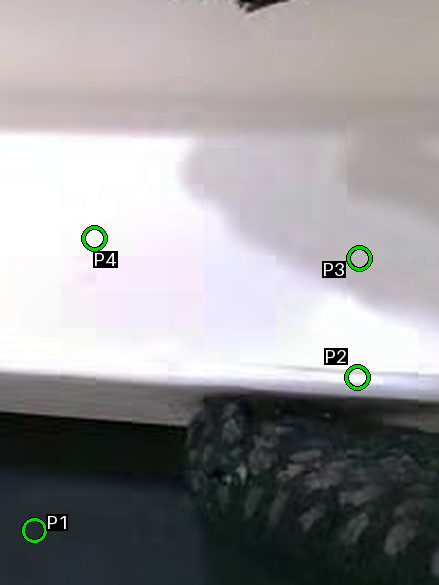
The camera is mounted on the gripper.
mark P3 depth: 11.7 centimetres
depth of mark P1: 12.4 centimetres
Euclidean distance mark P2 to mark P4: 4.1 centimetres
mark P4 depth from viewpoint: 12.5 centimetres
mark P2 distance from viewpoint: 10.6 centimetres
